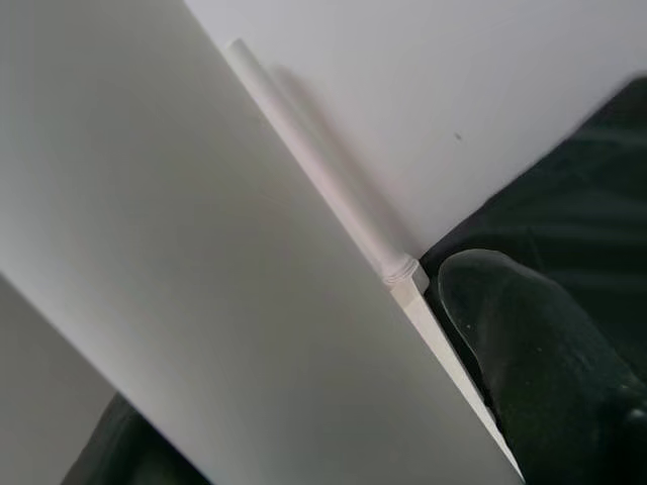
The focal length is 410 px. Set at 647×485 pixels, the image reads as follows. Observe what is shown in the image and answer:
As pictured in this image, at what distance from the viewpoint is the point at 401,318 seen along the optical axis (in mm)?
71

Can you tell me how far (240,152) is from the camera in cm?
6.1

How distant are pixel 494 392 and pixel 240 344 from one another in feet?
0.154

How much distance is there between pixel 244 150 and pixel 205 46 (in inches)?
0.91

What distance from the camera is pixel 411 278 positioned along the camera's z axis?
572 millimetres

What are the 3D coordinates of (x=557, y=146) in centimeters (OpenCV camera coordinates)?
(29.5, -11.3, 50.8)

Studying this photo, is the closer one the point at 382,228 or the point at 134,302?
the point at 134,302

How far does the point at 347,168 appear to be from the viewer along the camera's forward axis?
0.543m

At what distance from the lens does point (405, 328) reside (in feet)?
0.230

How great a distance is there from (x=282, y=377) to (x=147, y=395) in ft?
0.067

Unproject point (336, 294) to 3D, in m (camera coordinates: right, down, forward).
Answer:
(0.002, 0.009, 0.065)

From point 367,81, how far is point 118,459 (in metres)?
0.518

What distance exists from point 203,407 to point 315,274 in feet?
0.085

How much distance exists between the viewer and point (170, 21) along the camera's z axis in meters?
0.059

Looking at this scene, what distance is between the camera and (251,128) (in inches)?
2.46

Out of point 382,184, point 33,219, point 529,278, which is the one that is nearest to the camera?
point 33,219

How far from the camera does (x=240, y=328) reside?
6.0 centimetres

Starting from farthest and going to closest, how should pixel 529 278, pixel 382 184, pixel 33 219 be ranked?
pixel 382 184 > pixel 529 278 > pixel 33 219

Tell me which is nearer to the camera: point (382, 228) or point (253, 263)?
point (253, 263)

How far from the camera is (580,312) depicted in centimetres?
6.7

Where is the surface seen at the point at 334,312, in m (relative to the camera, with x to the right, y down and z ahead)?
(0.002, 0.012, 0.064)

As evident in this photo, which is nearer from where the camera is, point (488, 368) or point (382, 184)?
point (488, 368)
